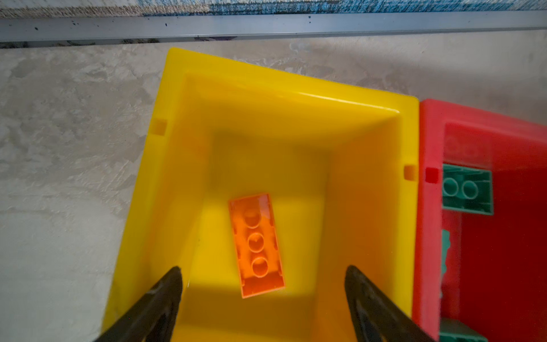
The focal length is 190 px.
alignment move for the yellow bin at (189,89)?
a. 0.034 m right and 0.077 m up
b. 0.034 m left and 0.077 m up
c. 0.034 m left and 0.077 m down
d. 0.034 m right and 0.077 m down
b. 0.034 m left and 0.077 m up
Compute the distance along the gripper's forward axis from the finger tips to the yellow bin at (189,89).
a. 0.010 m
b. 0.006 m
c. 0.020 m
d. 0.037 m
d. 0.037 m
